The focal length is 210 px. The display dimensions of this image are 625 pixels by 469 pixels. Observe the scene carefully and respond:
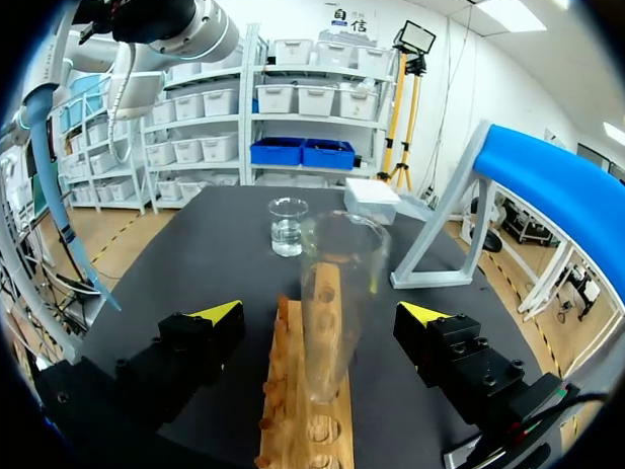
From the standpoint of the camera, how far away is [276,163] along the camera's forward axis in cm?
165.1

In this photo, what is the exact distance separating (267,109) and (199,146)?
0.741 metres

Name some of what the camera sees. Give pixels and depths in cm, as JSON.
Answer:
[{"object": "test tube", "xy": [342, 297], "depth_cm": 7.5}]

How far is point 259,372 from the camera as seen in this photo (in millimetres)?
191

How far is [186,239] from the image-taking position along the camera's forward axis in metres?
0.381

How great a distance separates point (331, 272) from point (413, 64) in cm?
204.7

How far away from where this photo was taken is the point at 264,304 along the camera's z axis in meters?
0.274

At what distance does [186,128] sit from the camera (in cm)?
186.8

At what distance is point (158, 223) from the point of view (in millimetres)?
1790

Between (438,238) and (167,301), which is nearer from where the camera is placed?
(167,301)

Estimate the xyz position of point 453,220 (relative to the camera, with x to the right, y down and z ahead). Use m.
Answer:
(1.748, -0.168, 2.243)

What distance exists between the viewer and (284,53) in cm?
118.9

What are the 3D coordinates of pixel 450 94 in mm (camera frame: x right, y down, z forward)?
(1563, -1601, 1674)

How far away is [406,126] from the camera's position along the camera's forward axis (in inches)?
75.11

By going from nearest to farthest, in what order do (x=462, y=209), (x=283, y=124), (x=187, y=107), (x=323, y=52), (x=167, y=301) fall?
(x=167, y=301) → (x=323, y=52) → (x=187, y=107) → (x=283, y=124) → (x=462, y=209)

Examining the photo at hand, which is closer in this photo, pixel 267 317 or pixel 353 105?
pixel 267 317

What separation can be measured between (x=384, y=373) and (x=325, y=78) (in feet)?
7.044

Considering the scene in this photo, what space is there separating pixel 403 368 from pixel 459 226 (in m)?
2.545
